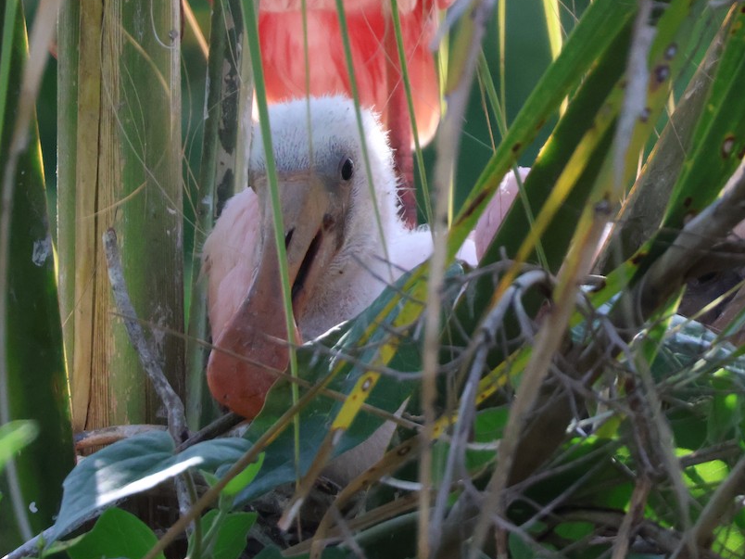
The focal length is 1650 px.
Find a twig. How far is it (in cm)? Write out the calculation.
Position in the image: (148, 359)
Opposite edges: (107, 230), (189, 508)
Span in pixels = √((189 - 107)² + (508 - 230)²) = 290 px
Physical span ≈ 10.9 cm
Distance from the camera = focal length · physical span / span in pixels = 1650 · 10.9 / 290 = 62.0 cm
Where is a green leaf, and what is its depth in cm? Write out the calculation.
Position in the image: (343, 379)
Opposite edges: (241, 501), (410, 274)
Span in pixels = √((410 - 241)² + (501 - 274)²) = 283 px
Physical span ≈ 8.8 cm
Distance from the camera = focal length · physical span / span in pixels = 1650 · 8.8 / 283 = 51.3 cm
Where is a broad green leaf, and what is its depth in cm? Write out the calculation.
Position in the image: (133, 474)
Opposite edges: (59, 507), (245, 440)
Span in pixels = √((245 - 59)² + (507 - 440)²) = 198 px
Physical span ≈ 5.9 cm
Distance from the camera = focal length · physical span / span in pixels = 1650 · 5.9 / 198 = 49.2 cm
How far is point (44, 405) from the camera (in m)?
0.574
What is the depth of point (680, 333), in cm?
52.6
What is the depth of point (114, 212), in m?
0.653
